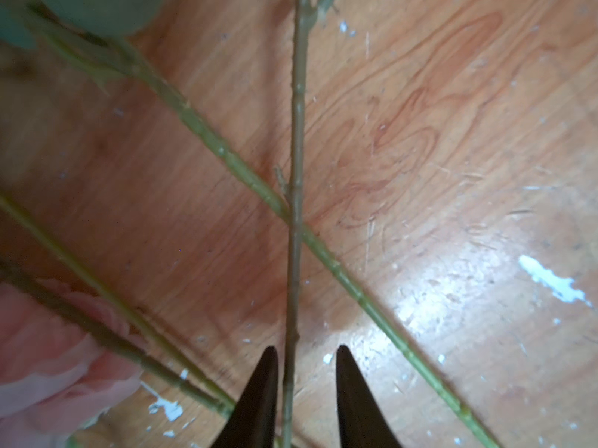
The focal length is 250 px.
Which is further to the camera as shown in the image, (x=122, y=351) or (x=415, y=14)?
(x=122, y=351)

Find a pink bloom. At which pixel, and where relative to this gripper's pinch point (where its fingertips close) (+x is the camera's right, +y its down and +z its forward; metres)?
(18,360), offset (-0.087, -0.009, -0.015)

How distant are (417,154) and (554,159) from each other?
0.05 meters

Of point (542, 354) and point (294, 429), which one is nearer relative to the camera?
point (542, 354)

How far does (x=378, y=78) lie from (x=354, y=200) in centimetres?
4.1

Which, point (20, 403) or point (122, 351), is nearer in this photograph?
point (20, 403)

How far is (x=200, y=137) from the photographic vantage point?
96mm

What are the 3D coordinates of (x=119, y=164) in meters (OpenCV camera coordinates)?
(-0.073, -0.023, 0.103)

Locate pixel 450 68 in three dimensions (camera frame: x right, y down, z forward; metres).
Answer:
(0.051, -0.049, 0.082)

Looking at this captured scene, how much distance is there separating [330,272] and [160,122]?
0.283 feet

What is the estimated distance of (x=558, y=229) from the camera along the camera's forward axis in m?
0.09

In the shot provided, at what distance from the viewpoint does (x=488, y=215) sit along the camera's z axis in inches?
3.59

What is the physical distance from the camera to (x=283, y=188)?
97mm

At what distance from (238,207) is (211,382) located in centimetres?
8.0

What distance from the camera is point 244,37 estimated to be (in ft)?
0.29

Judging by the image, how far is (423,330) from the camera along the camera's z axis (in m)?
0.10

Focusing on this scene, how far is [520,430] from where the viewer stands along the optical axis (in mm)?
109

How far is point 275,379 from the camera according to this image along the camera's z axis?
0.293ft
